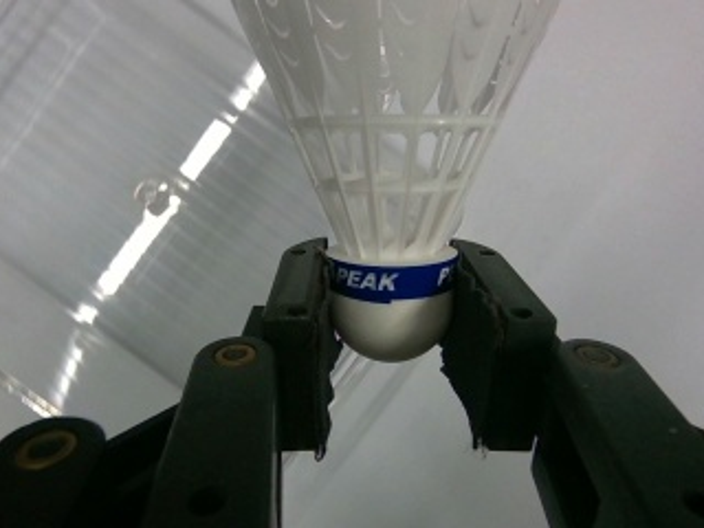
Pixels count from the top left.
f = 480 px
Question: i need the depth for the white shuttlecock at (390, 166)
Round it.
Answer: ~8 cm

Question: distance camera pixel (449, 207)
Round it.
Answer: ~9 cm

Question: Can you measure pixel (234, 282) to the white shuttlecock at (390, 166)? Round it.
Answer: ~18 cm

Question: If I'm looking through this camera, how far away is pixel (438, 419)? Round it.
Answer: ~25 cm

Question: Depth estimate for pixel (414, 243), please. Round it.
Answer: ~9 cm

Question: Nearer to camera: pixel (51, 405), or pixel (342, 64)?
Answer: pixel (342, 64)

